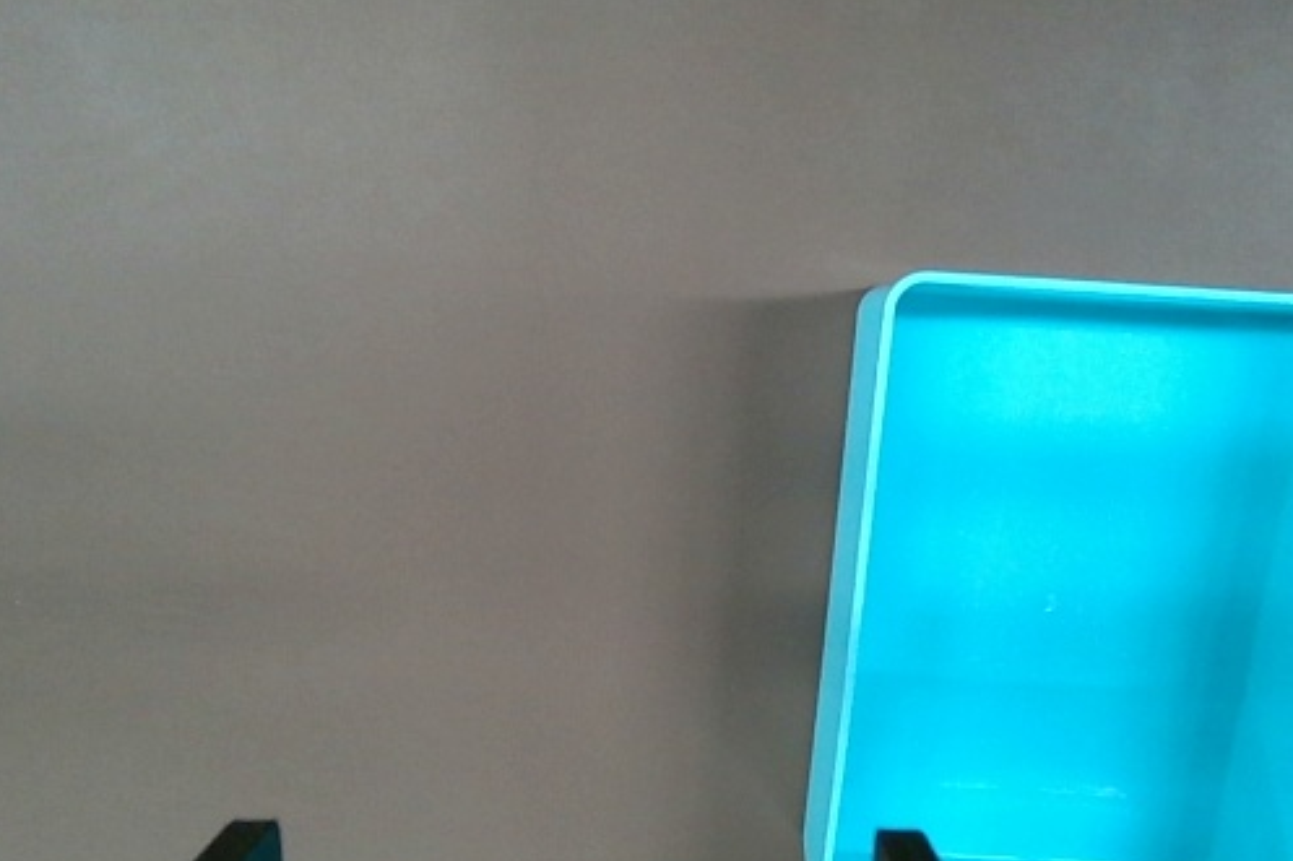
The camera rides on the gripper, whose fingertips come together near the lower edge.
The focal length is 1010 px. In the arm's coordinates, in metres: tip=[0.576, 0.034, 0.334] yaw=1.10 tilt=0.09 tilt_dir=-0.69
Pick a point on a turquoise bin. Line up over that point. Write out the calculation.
Turquoise bin: at (1153, 524)
Going straight down, the gripper lands at: (639, 462)
Error right in the picture ≈ 0.256 m
Error up in the picture ≈ -0.033 m
Picture right, in the arm's axes = (cos(yaw), sin(yaw)) = (cos(1.10), sin(1.10)) = (0.454, 0.891)
Picture up, in the arm's axes = (-sin(yaw), cos(yaw)) = (-0.891, 0.454)
Move = error right * picture right + error up * picture up = 0.256 * (0.454, 0.891) + (-0.033) * (-0.891, 0.454) = (0.146, 0.213) m
New position = tip + move = (0.576, 0.034) + (0.146, 0.213) = (0.722, 0.247) m
Distance to move = sqrt(0.146^2 + 0.213^2) = 0.258 m
Lined up already (within 0.02 m)? 0.258 >= 0.02, so no
